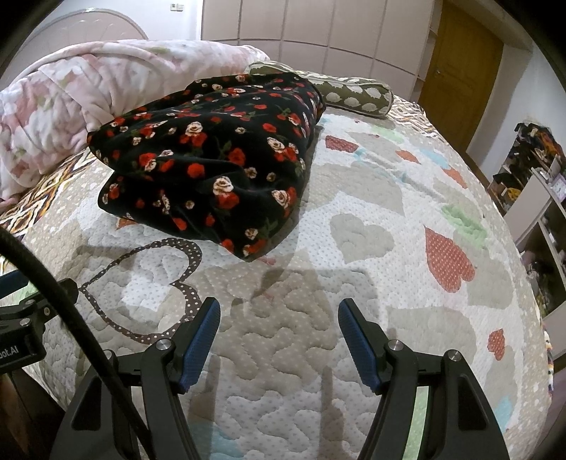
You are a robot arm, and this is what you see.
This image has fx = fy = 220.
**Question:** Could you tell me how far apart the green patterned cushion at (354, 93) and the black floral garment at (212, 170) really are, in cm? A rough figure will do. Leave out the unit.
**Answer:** 52

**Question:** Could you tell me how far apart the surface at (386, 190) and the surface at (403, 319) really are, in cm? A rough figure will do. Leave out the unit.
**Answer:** 18

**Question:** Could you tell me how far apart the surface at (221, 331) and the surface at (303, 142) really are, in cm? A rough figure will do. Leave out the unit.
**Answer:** 18

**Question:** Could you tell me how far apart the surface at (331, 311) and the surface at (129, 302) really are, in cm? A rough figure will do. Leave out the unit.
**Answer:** 16

